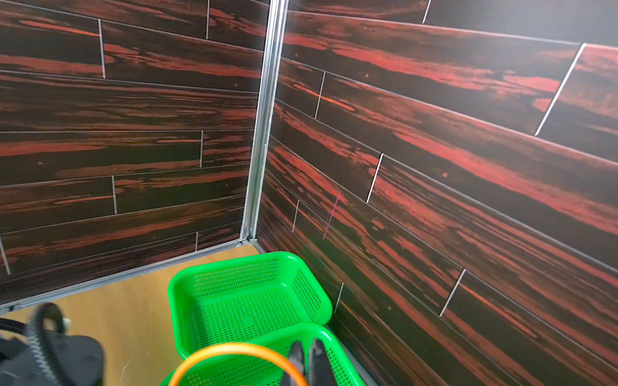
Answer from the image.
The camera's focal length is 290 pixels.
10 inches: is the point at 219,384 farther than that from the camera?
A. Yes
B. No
A
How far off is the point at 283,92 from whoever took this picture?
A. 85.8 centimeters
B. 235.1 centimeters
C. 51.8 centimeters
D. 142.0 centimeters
A
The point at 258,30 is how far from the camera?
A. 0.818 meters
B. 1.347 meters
A
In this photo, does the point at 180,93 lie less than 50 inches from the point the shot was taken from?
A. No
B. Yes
B
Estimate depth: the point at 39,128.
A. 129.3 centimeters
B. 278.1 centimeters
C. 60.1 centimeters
C
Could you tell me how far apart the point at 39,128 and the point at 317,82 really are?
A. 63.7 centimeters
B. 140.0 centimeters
A
